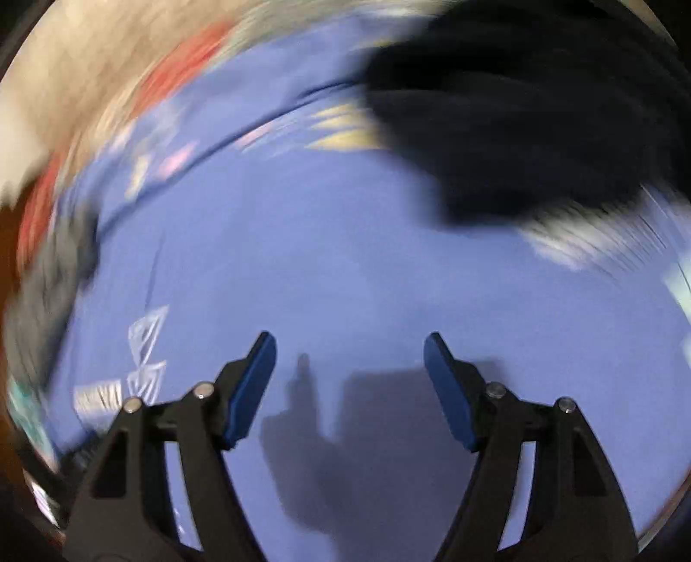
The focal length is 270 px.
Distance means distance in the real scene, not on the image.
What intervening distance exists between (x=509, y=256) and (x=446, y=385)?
0.101 m

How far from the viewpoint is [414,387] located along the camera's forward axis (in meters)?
0.133

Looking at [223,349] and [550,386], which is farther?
[223,349]

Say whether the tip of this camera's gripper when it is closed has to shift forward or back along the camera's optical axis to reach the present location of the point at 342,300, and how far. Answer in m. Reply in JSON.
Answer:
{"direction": "forward", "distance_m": 0.042}

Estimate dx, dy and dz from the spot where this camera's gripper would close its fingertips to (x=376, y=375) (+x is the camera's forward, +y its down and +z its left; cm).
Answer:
(1.4, 2.1, -1.5)

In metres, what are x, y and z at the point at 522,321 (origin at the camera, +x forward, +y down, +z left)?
(0.126, 0.027, -0.099)

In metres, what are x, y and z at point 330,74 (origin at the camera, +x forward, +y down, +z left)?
(0.330, -0.310, 0.026)

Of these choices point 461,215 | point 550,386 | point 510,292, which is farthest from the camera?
point 461,215

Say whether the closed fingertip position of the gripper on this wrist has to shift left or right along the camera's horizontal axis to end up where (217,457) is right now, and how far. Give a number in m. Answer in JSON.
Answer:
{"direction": "left", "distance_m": 0.034}

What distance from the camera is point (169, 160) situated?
0.388m

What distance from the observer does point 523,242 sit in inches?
5.73

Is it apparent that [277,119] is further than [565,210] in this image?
Yes

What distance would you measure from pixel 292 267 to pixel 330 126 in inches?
7.55

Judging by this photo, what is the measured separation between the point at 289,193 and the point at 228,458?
0.231 meters

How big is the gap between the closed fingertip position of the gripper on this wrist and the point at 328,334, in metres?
0.036

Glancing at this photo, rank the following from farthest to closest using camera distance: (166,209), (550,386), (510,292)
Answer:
(166,209), (510,292), (550,386)

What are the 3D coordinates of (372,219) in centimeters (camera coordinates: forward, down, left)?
(19.4, -4.1, -1.8)

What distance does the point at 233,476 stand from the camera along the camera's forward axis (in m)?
0.134

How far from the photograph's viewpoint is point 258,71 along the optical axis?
0.343 meters

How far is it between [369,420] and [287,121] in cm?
36.9

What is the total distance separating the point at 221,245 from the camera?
0.241 meters

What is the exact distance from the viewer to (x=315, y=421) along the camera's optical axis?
0.141 m

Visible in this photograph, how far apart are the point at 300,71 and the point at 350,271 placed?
0.369m

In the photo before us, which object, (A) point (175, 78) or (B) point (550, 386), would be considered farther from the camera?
(A) point (175, 78)

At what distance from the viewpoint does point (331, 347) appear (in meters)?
0.159

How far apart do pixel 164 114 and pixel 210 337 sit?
49.7 centimetres

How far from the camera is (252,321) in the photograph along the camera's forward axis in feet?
0.617
